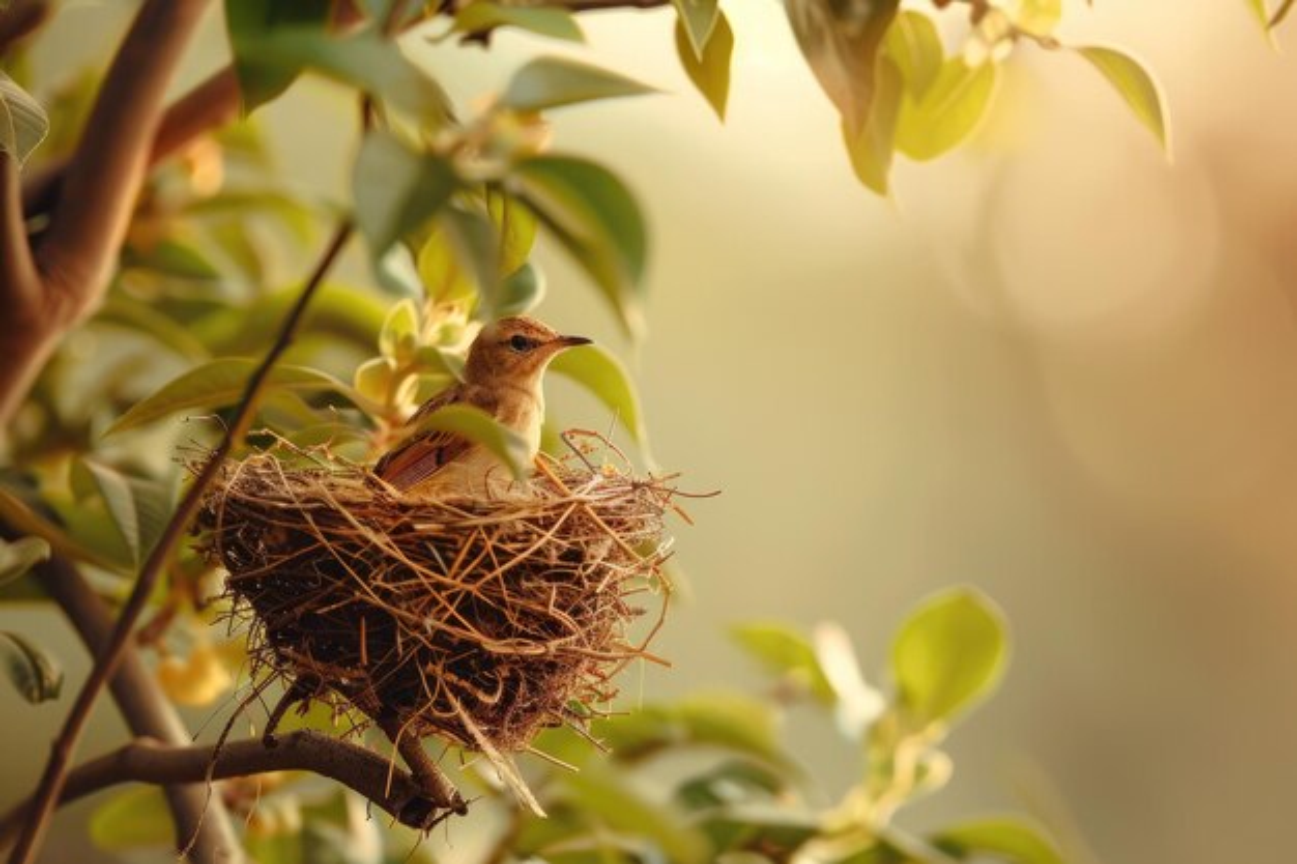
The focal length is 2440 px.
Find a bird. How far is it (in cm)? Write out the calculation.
Location: (490, 392)
Opposite edges: (413, 490), (550, 328)
Size in pixels = sqrt((550 - 413)^2 + (490 - 328)^2) = 212 px
Real size: about 5.6 cm
Depth = focal length * real size / size in pixels = 2440 * 5.6 / 212 = 64.5 cm
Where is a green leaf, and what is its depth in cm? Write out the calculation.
Location: (220, 390)
Opposite edges: (108, 427), (340, 382)
Size in pixels = sqrt((340 - 108)^2 + (427 - 382)^2) = 236 px
Real size: about 5.4 cm
Depth = focal length * real size / size in pixels = 2440 * 5.4 / 236 = 55.8 cm
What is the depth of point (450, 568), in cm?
54.6
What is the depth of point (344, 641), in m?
0.533
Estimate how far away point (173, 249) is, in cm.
78.0
